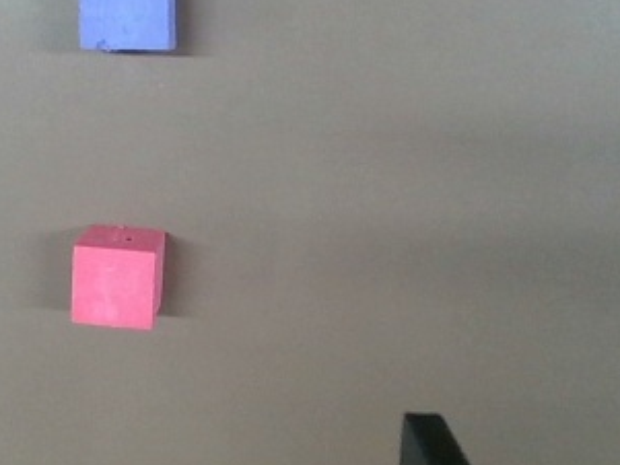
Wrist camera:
How far back from the lens is the spot at (291, 215)? Don't use digits. Answer: Sixty-three centimetres
What distance separates the spot at (219, 97) from the camera? Don't use digits. Answer: Sixty centimetres
What is the distance between the camera and the spot at (375, 313)? Don't use digits. Answer: Sixty-five centimetres
Tell me how far into the scene the spot at (266, 89) sits, measured from the camera. Don't use digits. Answer: Sixty centimetres
What's the straight distance from the spot at (29, 165) over to the spot at (406, 278)? Don't use digits. Answer: Thirty-one centimetres
